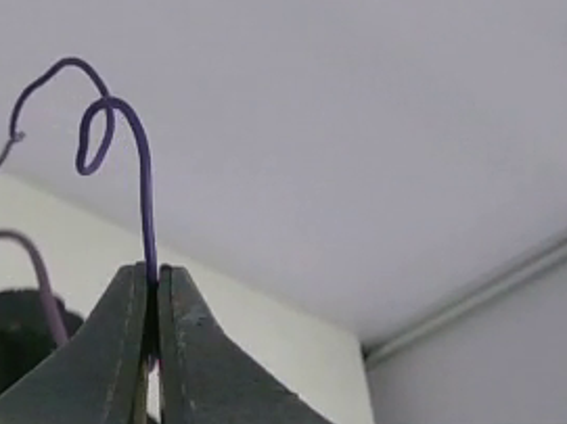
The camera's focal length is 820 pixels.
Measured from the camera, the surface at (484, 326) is 122 cm away.
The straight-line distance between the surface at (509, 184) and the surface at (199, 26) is 46 cm.
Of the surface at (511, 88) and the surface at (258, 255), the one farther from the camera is the surface at (258, 255).
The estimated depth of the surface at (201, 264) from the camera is 111 cm.
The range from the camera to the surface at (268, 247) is 111 cm.
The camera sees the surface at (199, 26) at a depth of 81 cm.
